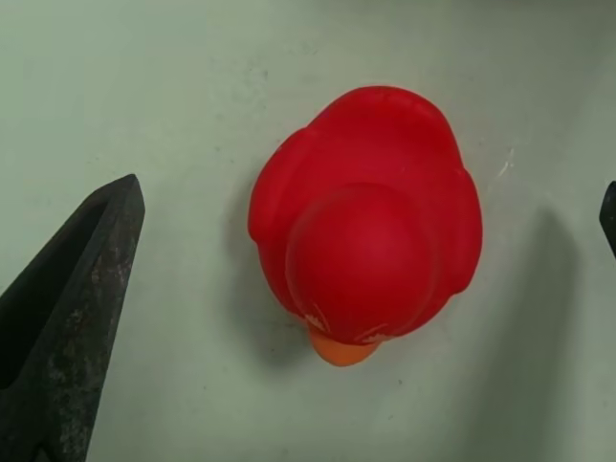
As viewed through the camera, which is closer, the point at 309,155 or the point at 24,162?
the point at 309,155

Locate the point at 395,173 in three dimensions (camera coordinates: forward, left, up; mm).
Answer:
(112, -16, 10)

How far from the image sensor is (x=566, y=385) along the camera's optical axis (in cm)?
13.3

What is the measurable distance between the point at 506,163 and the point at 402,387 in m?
0.055

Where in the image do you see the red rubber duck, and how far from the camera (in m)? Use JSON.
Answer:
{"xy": [365, 221], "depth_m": 0.098}

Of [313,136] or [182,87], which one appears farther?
[182,87]

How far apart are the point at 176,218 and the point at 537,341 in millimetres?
84

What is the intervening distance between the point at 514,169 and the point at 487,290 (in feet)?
0.091

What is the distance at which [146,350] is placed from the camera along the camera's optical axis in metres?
0.136

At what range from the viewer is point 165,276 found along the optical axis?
0.137 m

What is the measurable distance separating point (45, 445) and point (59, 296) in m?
0.021

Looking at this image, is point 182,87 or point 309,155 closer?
point 309,155

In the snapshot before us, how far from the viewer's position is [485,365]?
133 millimetres

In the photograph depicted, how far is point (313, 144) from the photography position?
11.7 cm

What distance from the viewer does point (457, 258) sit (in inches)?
4.58

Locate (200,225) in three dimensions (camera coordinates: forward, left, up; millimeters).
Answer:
(138, 24, 1)

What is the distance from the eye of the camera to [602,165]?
0.448ft

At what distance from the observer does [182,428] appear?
134 millimetres
